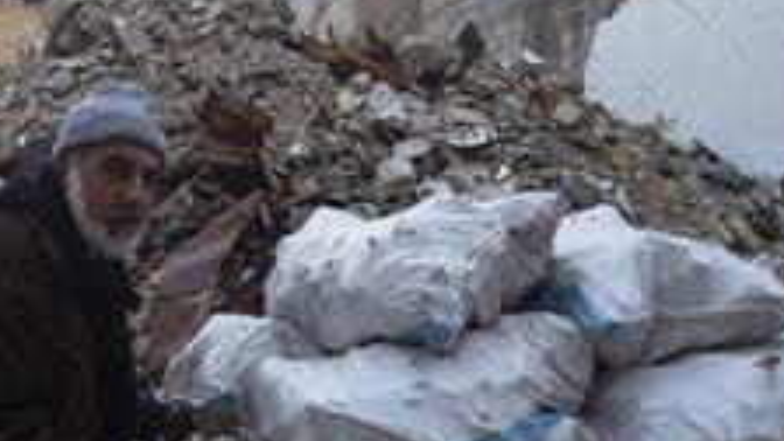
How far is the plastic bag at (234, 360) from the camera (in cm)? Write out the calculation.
Opposite edges: (159, 397), (287, 324)
Real size ≈ 34.2 cm
Apparent size = √((287 - 159)² + (397 - 324)²) = 147 px
Focal length ≈ 1010 px
Depth = focal length × real size / apparent size = 1010 × 34.2 / 147 = 235.0 cm
